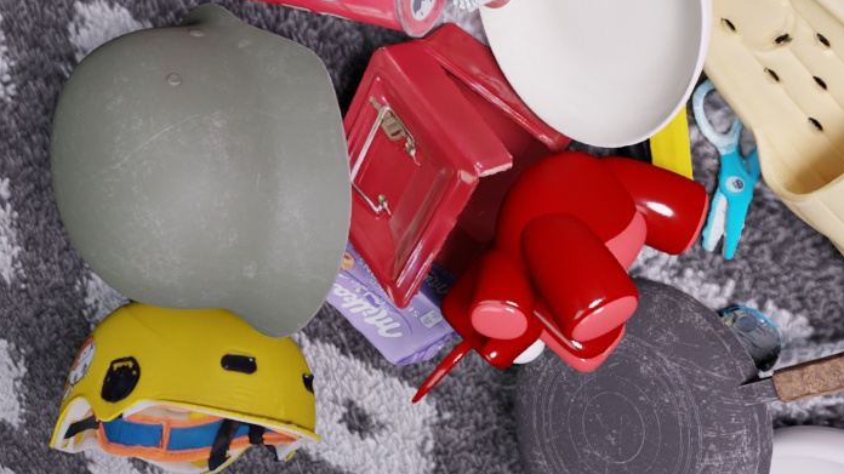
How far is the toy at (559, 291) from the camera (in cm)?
72.7
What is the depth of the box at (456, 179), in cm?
78.0
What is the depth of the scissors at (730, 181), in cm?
71.3
